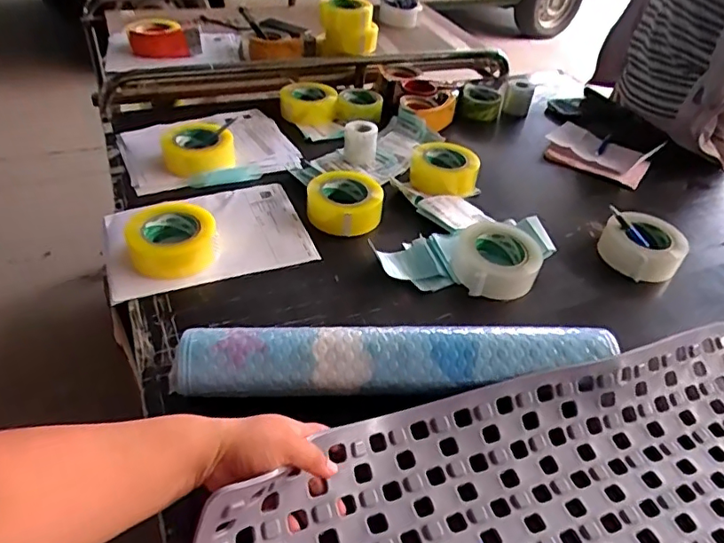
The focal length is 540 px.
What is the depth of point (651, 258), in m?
0.850
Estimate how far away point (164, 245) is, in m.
0.768
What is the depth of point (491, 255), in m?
0.783
